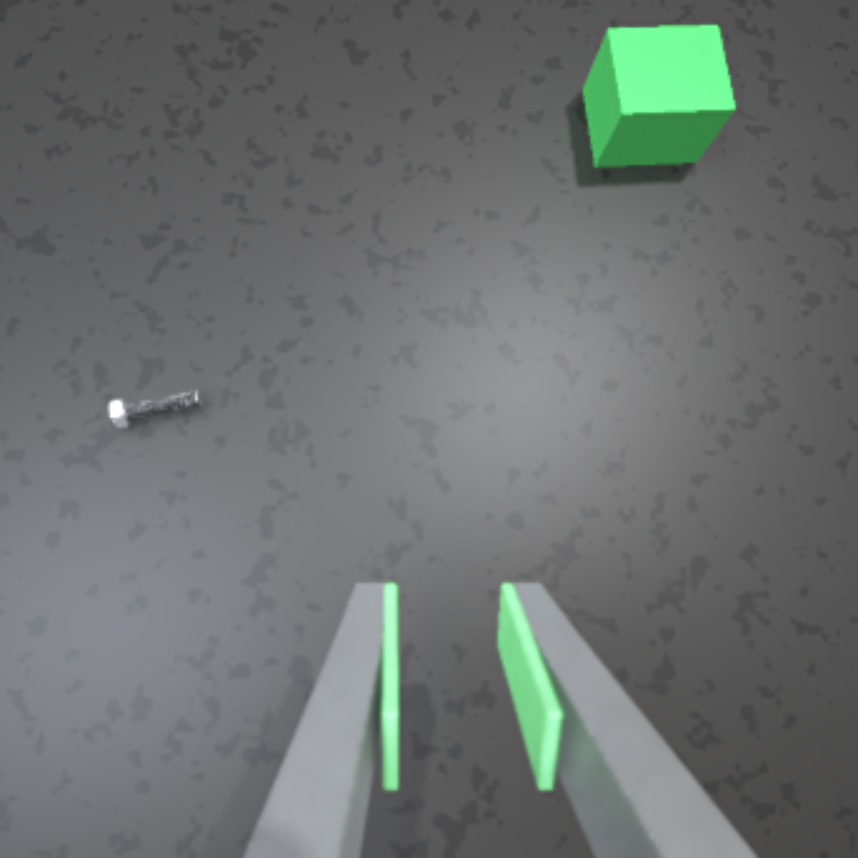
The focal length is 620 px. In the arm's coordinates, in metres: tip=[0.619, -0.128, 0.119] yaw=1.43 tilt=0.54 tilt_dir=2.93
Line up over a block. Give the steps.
Block: pixel (656, 96)
Where the gripper would land: (423, 614)
Gap right in the picture ≈ 0.060 m
Gap up in the picture ≈ 0.132 m
Picture right, in the arm's axes = (cos(yaw), sin(yaw)) = (cos(1.43), sin(1.43)) = (0.140, 0.990)
Picture up, in the arm's axes = (-sin(yaw), cos(yaw)) = (-0.990, 0.140)
Move = gap right × picture right + gap up × picture up = 0.060 × (0.140, 0.990) + 0.132 × (-0.990, 0.140) = (-0.122, 0.078) m
Goal = tip + move = (0.619, -0.128) + (-0.122, 0.078) = (0.497, -0.050) m
Distance to move = √((-0.122)² + 0.078²) = 0.145 m
Lined up already (within 0.02 m)? 0.145 ≥ 0.02, so no
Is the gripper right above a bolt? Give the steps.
Bolt: pixel (151, 406)
Where the gripper would land: (423, 614)
Gap right in the picture ≈ -0.068 m
Gap up in the picture ≈ 0.051 m
Picture right, in the arm's axes = (cos(yaw), sin(yaw)) = (cos(1.43), sin(1.43)) = (0.140, 0.990)
Picture up, in the arm's axes = (-sin(yaw), cos(yaw)) = (-0.990, 0.140)
Move = gap right × picture right + gap up × picture up = -0.068 × (0.140, 0.990) + 0.051 × (-0.990, 0.140) = (-0.060, -0.060) m
Goal = tip + move = (0.619, -0.128) + (-0.060, -0.060) = (0.559, -0.188) m
Distance to move = √((-0.060)² + (-0.060)²) = 0.085 m
Lined up (within 0.02 m)? 0.085 ≥ 0.02, so no
